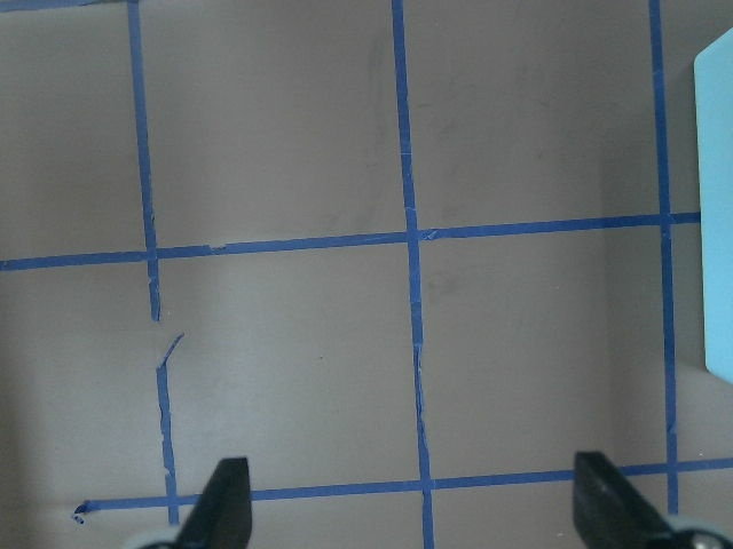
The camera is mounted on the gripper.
Question: How far away from the viewer does point (297, 403) sit?
Answer: 0.509 metres.

Question: How far away from the viewer does point (97, 215) sit?
Answer: 0.497 metres.

Question: How far away from the viewer does point (209, 525) sit?
Answer: 0.110 metres.

